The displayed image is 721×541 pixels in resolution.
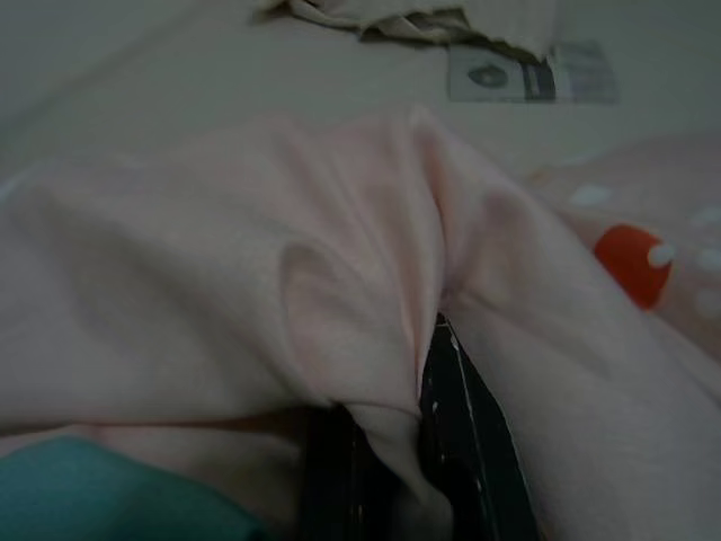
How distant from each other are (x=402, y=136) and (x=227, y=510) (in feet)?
0.265

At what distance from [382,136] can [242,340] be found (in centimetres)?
5.9

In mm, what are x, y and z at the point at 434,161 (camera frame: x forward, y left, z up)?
(102, -15, 24)

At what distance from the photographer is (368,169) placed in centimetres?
10.2

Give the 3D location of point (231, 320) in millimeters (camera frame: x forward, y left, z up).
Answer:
(70, 20, -8)

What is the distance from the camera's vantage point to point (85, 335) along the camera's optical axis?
86 millimetres

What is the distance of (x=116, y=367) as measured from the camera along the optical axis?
82 millimetres

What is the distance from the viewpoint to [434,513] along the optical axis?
0.215 feet

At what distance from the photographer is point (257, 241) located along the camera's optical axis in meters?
0.073

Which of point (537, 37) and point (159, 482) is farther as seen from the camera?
point (537, 37)

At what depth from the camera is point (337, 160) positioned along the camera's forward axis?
10.5cm

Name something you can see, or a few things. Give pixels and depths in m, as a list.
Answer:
- pillow (227,293): 0.070 m

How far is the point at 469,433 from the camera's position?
6.9cm

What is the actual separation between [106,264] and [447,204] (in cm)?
6.8

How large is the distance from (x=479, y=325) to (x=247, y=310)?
4.7 cm

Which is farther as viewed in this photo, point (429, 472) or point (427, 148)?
point (427, 148)

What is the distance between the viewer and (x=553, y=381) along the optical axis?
77 millimetres
